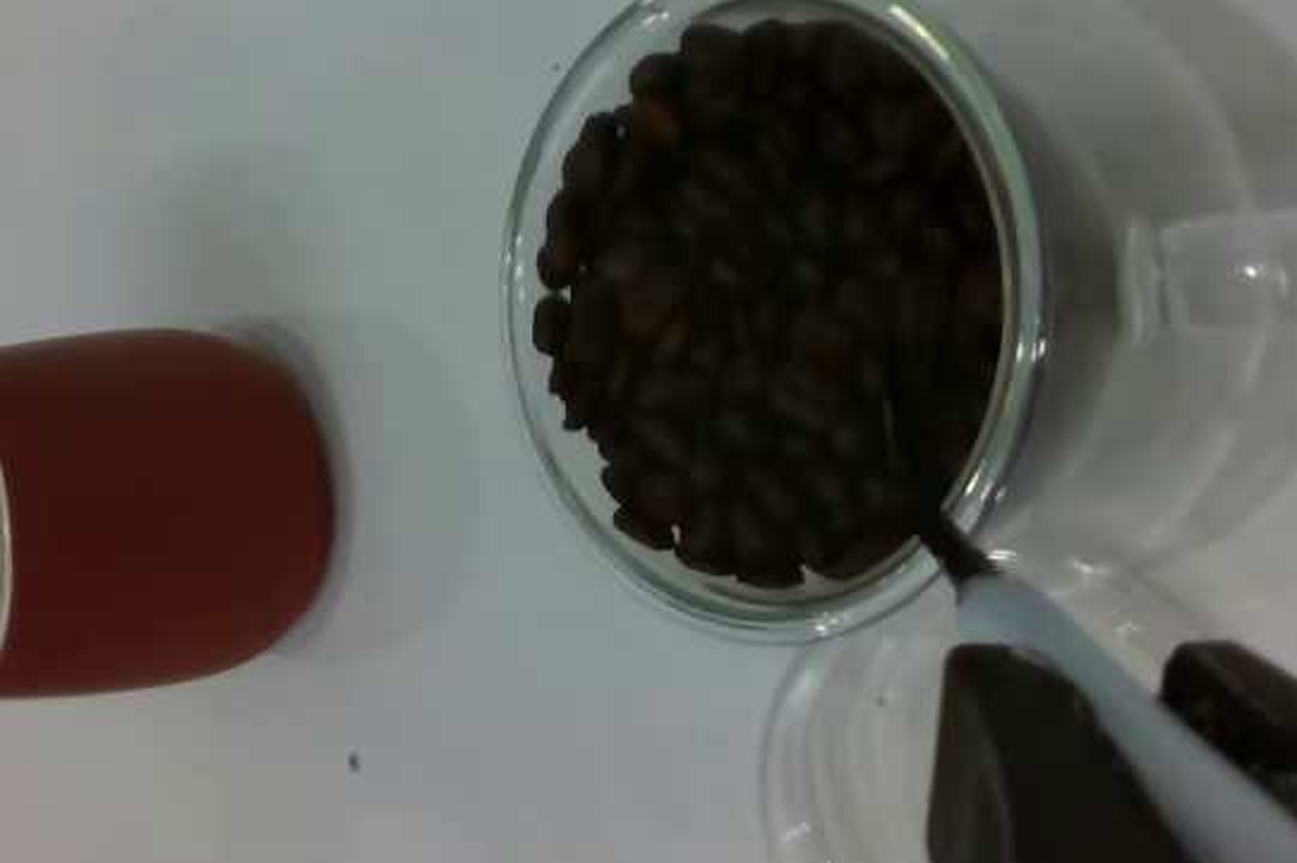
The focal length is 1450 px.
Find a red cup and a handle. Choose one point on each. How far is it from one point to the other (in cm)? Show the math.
Red cup: pixel (109, 499), depth ≈ 33.1 cm
Handle: pixel (1216, 272), depth ≈ 21.8 cm
Offset in the image plane ≈ 20.1 cm
Depth offset = 33.1 - 21.8 = 11.3 cm
Total distance = √(offset in the image plane² + depth offset²) = √(20.1² + 11.3²) = 23.1 cm
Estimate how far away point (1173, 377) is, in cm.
22.3
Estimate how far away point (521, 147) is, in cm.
32.3
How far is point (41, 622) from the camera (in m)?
0.325
